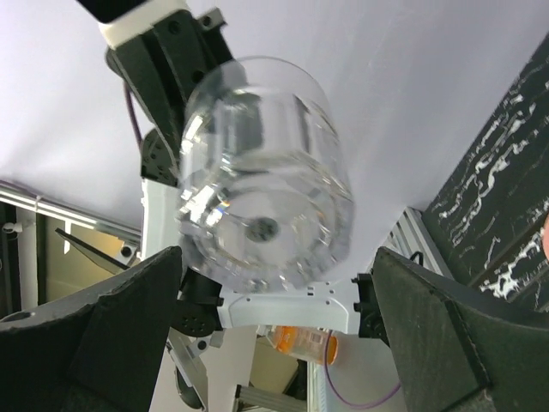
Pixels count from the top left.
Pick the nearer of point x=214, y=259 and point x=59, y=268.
Of the two, point x=214, y=259 and point x=59, y=268, the one nearest the camera is point x=214, y=259.
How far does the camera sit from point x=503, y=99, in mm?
Measured from the camera, point x=503, y=99 is 542 mm away.
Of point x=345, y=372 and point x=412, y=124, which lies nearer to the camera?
Looking at point x=345, y=372 and point x=412, y=124, the camera sits closer to point x=412, y=124.
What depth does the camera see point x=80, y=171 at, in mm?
By my estimate, point x=80, y=171 is 772 mm from the camera.
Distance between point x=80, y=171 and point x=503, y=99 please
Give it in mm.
The estimated distance from point x=503, y=99 to point x=80, y=171 is 863 mm.
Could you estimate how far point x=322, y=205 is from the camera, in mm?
The depth at point x=322, y=205 is 110 mm.
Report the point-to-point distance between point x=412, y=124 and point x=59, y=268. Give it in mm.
The Euclidean distance from point x=412, y=124 to point x=59, y=268 measures 2951 mm.
